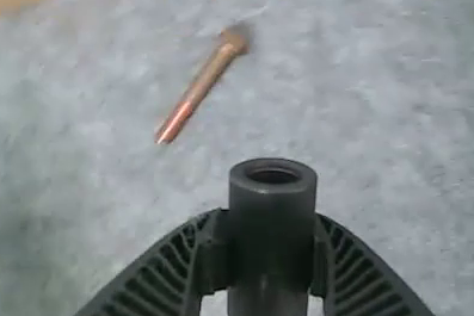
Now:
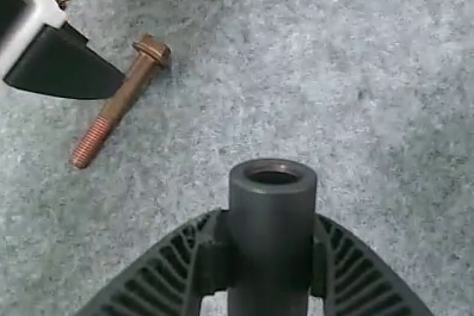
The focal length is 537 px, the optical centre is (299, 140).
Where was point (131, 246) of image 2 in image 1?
hidden
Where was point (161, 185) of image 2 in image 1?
hidden
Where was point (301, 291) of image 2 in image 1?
on the gripper
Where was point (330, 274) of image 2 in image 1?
on the gripper
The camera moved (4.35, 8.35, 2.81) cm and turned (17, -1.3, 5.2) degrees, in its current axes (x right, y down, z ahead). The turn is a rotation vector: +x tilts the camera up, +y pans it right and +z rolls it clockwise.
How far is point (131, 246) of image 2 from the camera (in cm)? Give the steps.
Match in image 1: hidden, so can't triangulate
Depth by eye: about 24.8 cm
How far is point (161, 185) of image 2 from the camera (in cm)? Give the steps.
Match in image 1: hidden, so can't triangulate
Depth by eye: about 25.6 cm
